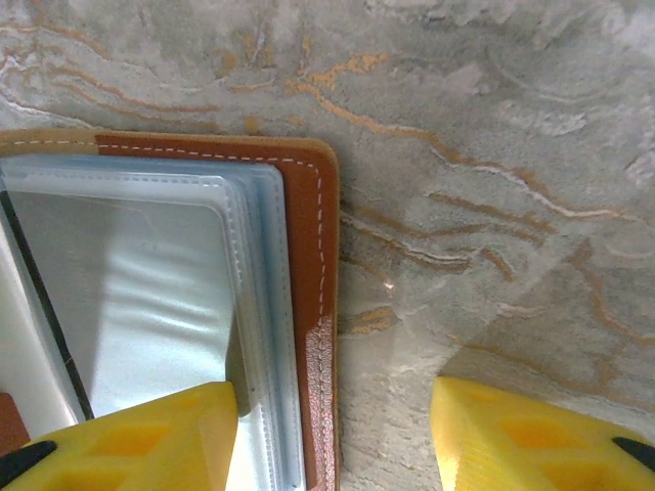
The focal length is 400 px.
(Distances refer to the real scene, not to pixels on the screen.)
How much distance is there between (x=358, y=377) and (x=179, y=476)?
0.05 meters

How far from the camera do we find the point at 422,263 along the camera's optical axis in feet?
0.27

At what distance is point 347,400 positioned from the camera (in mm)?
103

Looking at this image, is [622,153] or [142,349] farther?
[142,349]

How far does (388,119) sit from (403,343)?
0.05 metres

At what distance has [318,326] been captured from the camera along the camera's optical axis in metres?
0.09

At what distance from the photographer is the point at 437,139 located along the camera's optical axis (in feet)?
0.23

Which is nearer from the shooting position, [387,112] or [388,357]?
[387,112]

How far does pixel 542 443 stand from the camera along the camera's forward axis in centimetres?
7.1

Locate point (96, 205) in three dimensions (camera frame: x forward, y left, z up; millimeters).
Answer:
(83, 48, 9)

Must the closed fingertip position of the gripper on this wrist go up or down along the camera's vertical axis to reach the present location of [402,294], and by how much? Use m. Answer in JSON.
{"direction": "up", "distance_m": 0.025}

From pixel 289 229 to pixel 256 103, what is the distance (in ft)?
0.08

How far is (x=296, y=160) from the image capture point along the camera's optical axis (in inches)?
2.88

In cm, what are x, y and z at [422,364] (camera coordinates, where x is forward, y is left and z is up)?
(9.1, -2.1, -2.7)

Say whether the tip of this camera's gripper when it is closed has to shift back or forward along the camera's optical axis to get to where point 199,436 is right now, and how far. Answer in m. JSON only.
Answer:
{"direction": "back", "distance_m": 0.023}

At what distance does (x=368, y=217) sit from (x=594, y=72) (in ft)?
0.14

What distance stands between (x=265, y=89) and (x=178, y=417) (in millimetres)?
63

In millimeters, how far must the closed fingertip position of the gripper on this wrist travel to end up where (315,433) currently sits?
15

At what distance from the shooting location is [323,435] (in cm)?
10.1

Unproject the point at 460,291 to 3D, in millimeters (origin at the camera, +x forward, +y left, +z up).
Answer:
(81, -27, -9)

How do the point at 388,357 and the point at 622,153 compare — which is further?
the point at 388,357

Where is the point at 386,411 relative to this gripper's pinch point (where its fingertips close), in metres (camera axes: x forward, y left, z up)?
(0.007, -0.013, -0.006)

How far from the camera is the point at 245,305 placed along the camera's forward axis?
0.08m

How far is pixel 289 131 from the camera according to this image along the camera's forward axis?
0.258ft

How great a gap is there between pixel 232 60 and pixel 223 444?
78 millimetres
